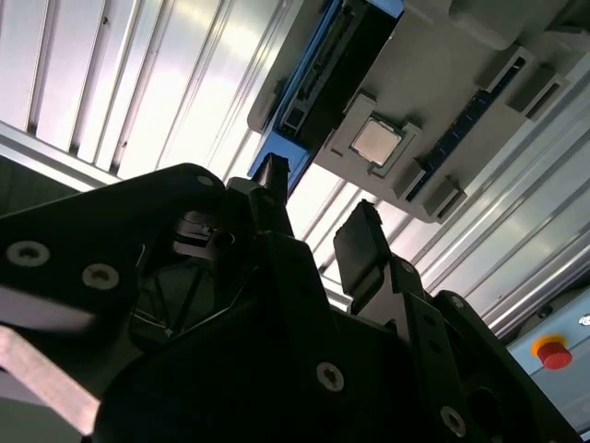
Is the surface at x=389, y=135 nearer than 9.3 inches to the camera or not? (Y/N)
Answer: N
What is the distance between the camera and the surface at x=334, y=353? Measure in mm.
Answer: About 68 millimeters
